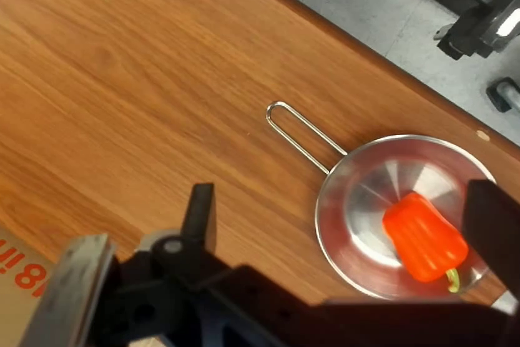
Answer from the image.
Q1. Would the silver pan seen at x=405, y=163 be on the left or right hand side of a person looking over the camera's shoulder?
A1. Right

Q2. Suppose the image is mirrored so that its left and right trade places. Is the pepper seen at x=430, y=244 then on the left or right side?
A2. Left

